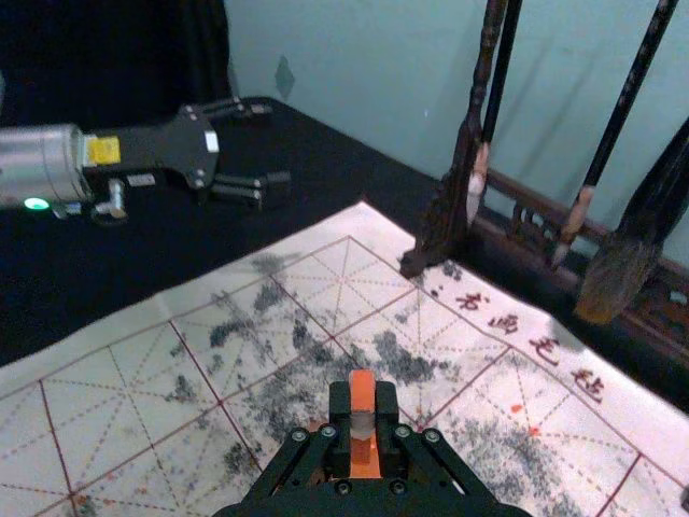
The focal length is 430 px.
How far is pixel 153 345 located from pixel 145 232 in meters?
0.170

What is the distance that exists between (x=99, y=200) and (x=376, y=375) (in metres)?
0.248

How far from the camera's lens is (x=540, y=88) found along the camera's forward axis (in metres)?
0.398

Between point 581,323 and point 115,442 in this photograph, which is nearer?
point 115,442

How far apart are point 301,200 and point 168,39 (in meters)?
0.515

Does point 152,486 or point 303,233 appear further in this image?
point 303,233

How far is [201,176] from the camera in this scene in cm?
31.0

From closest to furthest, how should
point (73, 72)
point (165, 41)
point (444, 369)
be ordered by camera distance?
1. point (444, 369)
2. point (73, 72)
3. point (165, 41)

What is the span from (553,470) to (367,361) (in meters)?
0.139

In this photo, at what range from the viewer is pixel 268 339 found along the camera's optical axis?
345 millimetres

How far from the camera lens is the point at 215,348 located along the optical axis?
0.338 m

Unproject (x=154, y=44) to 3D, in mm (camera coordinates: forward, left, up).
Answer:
(777, 346, 396)

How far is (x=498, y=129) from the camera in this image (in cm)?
44.9

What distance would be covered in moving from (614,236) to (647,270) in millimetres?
26

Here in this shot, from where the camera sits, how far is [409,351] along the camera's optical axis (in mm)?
333

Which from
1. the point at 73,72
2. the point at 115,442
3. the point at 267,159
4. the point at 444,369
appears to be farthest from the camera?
the point at 73,72

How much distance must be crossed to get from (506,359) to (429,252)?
0.397 ft

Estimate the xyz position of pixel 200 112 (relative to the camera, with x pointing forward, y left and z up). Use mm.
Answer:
(341, 114, 118)

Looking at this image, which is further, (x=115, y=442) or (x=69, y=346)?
(x=69, y=346)

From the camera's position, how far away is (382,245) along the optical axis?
0.438 m

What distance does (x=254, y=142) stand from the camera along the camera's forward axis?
2.092 ft

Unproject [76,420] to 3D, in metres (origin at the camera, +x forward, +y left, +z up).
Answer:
(0.290, 0.183, -0.112)

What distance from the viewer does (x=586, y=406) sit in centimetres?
28.6
